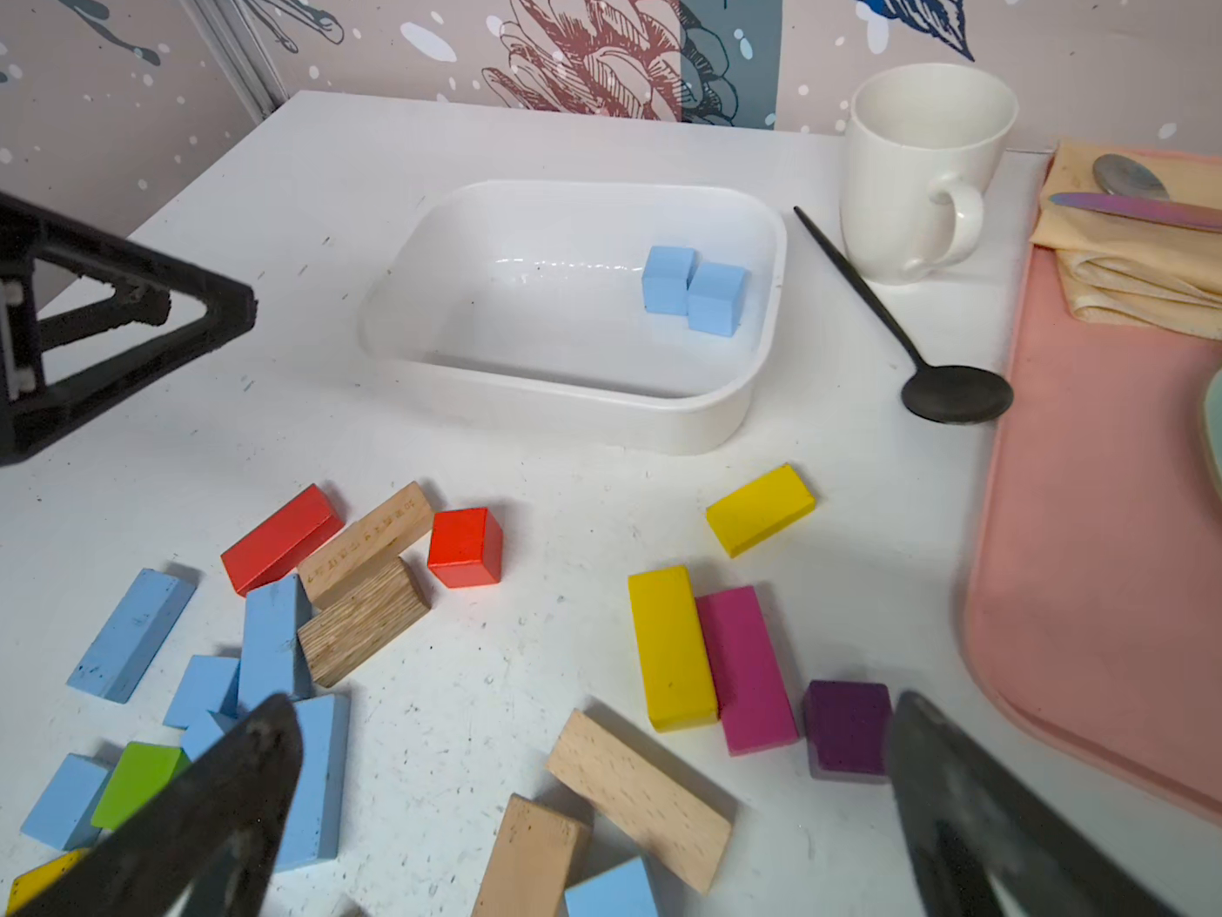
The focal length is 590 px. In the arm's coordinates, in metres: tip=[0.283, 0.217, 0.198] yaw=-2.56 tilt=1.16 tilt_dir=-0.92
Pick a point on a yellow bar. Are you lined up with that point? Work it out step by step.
Yellow bar: at (660, 592)
Spot straight below the gripper: (661, 833)
Offset right in the picture: about 0.005 m
Offset up in the picture: about 0.083 m
Picture right, in the arm's axes = (cos(yaw), sin(yaw)) = (cos(-2.56), sin(-2.56)) = (-0.836, -0.549)
Picture up, in the arm's axes = (-sin(yaw), cos(yaw)) = (0.549, -0.836)
Move = offset right * picture right + offset up * picture up = 0.005 * (-0.836, -0.549) + 0.083 * (0.549, -0.836) = (0.041, -0.072) m
New position = tip + move = (0.283, 0.217) + (0.041, -0.072) = (0.324, 0.145) m
Distance to move = sqrt(0.041^2 + (-0.072)^2) = 0.083 m
Lined up (within 0.02 m)? 0.083 >= 0.02, so no
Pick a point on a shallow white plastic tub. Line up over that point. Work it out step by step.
Shallow white plastic tub: at (508, 331)
Spot straight below the gripper: (661, 833)
Offset right in the picture: about -0.092 m
Offset up in the picture: about 0.272 m
Picture right, in the arm's axes = (cos(yaw), sin(yaw)) = (cos(-2.56), sin(-2.56)) = (-0.836, -0.549)
Picture up, in the arm's axes = (-sin(yaw), cos(yaw)) = (0.549, -0.836)
Move = offset right * picture right + offset up * picture up = -0.092 * (-0.836, -0.549) + 0.272 * (0.549, -0.836) = (0.226, -0.177) m
New position = tip + move = (0.283, 0.217) + (0.226, -0.177) = (0.509, 0.040) m
Distance to move = sqrt(0.226^2 + (-0.177)^2) = 0.287 m
Already lined up (within 0.02 m)? 0.287 >= 0.02, so no
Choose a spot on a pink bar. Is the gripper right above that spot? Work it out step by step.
Pink bar: at (758, 718)
Spot straight below the gripper: (661, 833)
Offset right in the picture: about 0.042 m
Offset up in the picture: about 0.035 m
Picture right, in the arm's axes = (cos(yaw), sin(yaw)) = (cos(-2.56), sin(-2.56)) = (-0.836, -0.549)
Picture up, in the arm's axes = (-sin(yaw), cos(yaw)) = (0.549, -0.836)
Move = offset right * picture right + offset up * picture up = 0.042 * (-0.836, -0.549) + 0.035 * (0.549, -0.836) = (-0.016, -0.052) m
New position = tip + move = (0.283, 0.217) + (-0.016, -0.052) = (0.267, 0.165) m
Distance to move = sqrt((-0.016)^2 + (-0.052)^2) = 0.054 m
Lined up (within 0.02 m)? 0.054 >= 0.02, so no
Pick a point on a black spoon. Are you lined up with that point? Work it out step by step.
Black spoon: at (950, 392)
Spot straight below the gripper: (661, 833)
Offset right in the picture: about 0.164 m
Offset up in the picture: about 0.179 m
Picture right, in the arm's axes = (cos(yaw), sin(yaw)) = (cos(-2.56), sin(-2.56)) = (-0.836, -0.549)
Picture up, in the arm's axes = (-sin(yaw), cos(yaw)) = (0.549, -0.836)
Move = offset right * picture right + offset up * picture up = 0.164 * (-0.836, -0.549) + 0.179 * (0.549, -0.836) = (-0.039, -0.240) m
New position = tip + move = (0.283, 0.217) + (-0.039, -0.240) = (0.244, -0.023) m
Distance to move = sqrt((-0.039)^2 + (-0.240)^2) = 0.243 m
Lined up (within 0.02 m)? 0.243 >= 0.02, so no
